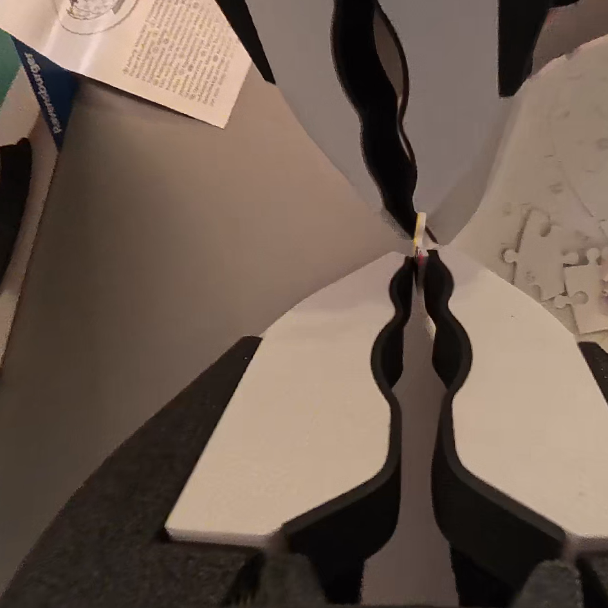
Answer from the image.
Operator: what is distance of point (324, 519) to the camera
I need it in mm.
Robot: Roughly 67 mm.
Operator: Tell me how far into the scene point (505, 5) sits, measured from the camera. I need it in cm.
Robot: About 8.8 cm.
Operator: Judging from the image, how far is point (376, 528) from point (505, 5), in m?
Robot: They're about 0.092 m apart.
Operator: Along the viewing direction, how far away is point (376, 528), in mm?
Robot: I'd say 73 mm.
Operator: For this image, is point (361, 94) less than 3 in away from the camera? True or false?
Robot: false
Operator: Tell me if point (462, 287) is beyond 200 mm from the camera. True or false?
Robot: false
